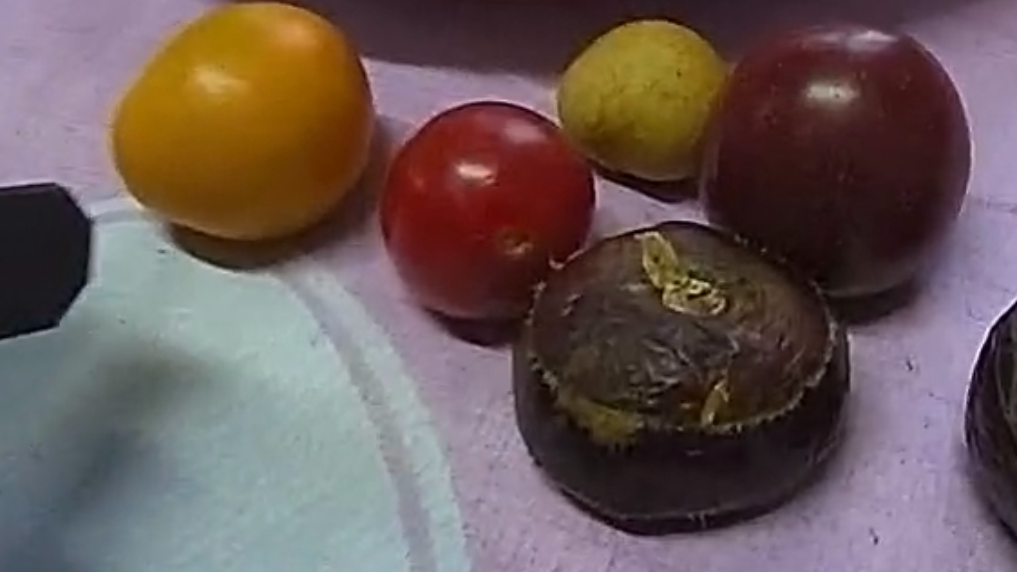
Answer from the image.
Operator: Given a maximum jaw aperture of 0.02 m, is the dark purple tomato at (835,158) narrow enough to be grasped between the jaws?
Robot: no
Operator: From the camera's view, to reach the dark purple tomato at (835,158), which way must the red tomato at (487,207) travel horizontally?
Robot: right
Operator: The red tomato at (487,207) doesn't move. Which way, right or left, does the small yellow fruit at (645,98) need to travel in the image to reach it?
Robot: left
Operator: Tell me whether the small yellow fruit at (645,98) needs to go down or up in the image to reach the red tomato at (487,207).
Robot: down
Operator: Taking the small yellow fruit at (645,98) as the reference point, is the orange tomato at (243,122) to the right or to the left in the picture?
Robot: left
